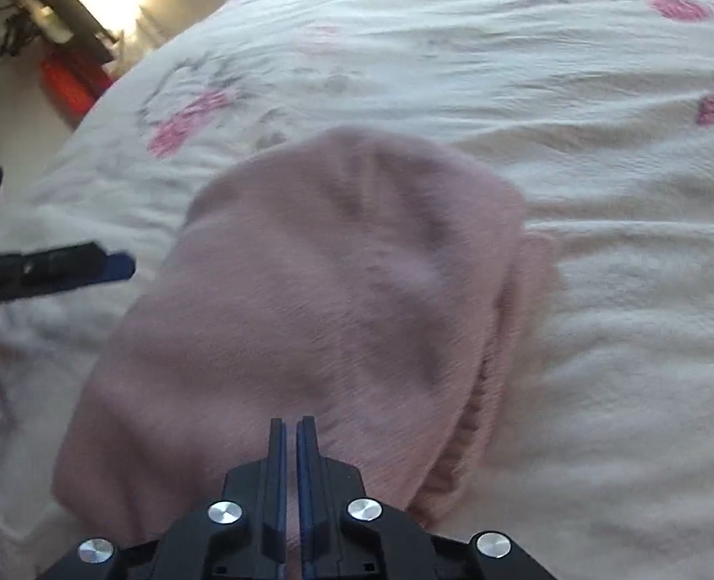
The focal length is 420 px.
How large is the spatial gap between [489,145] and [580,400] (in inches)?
7.50

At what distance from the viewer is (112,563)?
0.173 feet

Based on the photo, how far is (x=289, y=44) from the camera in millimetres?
491

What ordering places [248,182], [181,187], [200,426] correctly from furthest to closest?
[181,187] → [248,182] → [200,426]

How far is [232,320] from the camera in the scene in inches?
7.57

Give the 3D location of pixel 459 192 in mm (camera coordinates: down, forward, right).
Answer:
(-49, 203, 52)

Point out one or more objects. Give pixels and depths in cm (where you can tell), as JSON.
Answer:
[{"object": "floral bedspread", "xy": [626, 85]}, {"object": "pink knit garment", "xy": [328, 295], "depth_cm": 18.8}]

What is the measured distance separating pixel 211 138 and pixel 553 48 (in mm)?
371

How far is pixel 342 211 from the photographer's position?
8.34 inches

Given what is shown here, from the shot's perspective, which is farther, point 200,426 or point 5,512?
point 5,512

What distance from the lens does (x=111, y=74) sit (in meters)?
1.759

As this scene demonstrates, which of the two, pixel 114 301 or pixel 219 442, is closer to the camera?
pixel 219 442

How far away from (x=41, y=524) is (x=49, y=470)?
54mm

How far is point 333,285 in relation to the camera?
19.1 centimetres

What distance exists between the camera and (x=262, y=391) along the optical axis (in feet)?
0.577

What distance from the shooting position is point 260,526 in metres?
0.074

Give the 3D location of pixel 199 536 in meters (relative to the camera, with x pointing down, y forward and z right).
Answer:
(0.046, 0.063, -0.028)

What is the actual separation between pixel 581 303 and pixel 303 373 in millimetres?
145
